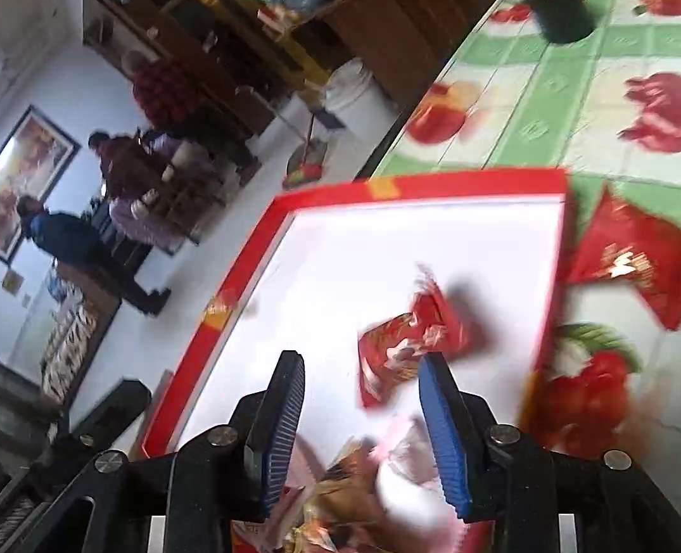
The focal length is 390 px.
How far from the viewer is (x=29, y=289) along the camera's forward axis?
3596 mm

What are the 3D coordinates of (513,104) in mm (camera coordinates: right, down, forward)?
(142, -142, 278)

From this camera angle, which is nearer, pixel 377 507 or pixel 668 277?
pixel 668 277

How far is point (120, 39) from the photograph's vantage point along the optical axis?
3.51m

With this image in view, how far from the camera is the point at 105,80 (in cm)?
391.7

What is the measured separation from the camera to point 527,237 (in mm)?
201

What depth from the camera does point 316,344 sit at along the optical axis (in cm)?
26.2

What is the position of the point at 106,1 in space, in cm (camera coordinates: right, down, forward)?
(-223.2, -252.3, 246.7)

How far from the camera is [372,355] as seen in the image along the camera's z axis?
0.644 ft

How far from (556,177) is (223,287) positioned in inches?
10.64

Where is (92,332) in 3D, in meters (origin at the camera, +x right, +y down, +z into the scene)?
(-2.754, 0.638, 3.665)

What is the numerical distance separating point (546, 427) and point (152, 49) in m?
4.05

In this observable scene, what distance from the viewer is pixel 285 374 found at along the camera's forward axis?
106 millimetres

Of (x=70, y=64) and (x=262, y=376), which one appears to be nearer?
(x=262, y=376)

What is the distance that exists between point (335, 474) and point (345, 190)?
21.5 cm

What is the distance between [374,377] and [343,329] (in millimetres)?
61

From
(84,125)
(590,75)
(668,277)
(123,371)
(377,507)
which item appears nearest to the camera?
(668,277)

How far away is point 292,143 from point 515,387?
9.529ft

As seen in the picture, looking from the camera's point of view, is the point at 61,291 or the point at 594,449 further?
the point at 61,291

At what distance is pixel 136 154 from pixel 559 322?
3.16m

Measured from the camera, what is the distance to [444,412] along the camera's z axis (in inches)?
3.53

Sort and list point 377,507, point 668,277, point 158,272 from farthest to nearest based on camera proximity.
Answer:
point 158,272, point 377,507, point 668,277

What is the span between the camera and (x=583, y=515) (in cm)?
6.0
